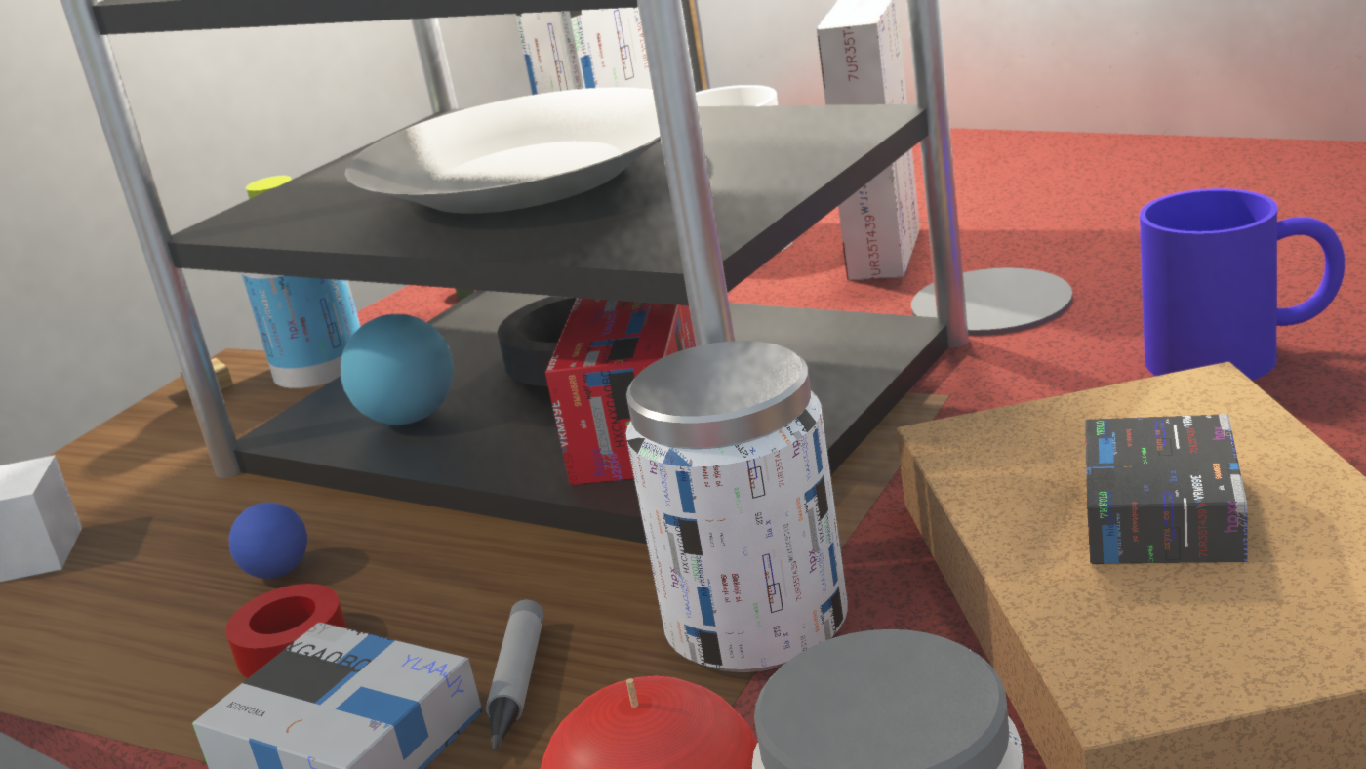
Input: The ball at x=267, y=540 closer than the marker at x=513, y=668? (yes/no)
Output: No.
Input: In this picture, how far from the camera is the jar at x=737, y=504?
Output: 60.3 cm.
Input: So how far away from us is point x=1289, y=738 in this picture?
Output: 50.8 cm.
Input: In terms of distance from the camera, does point x=1214, y=373 exceed point x=188, y=377? (yes/no)
Output: No.
Input: What's the z-distance of point x=334, y=536 from the camera?
Output: 82.0 cm.
